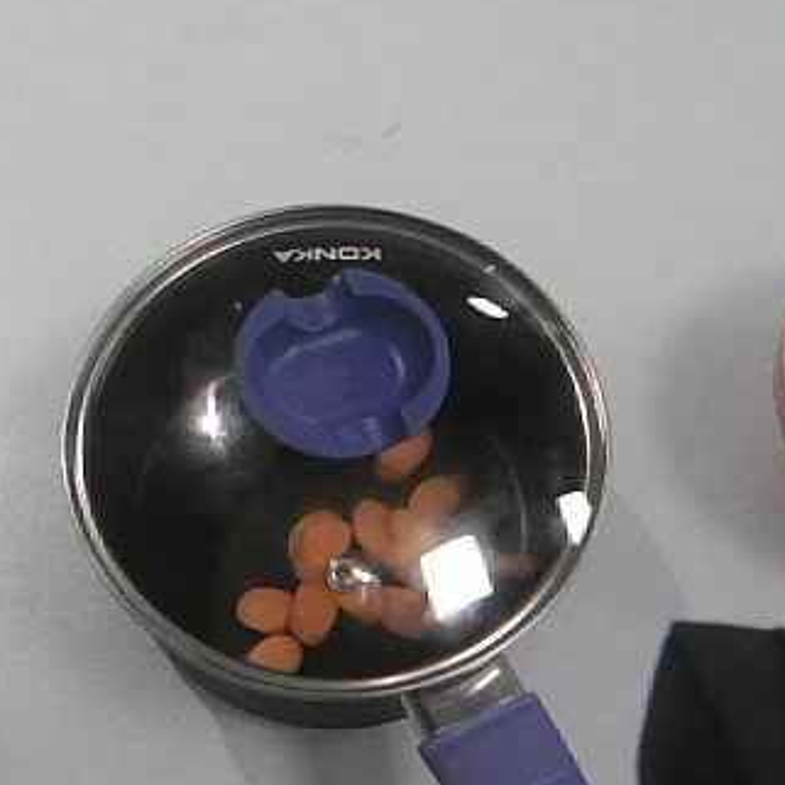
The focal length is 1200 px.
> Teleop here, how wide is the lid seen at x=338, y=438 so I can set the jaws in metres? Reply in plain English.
Maybe 0.169 meters.
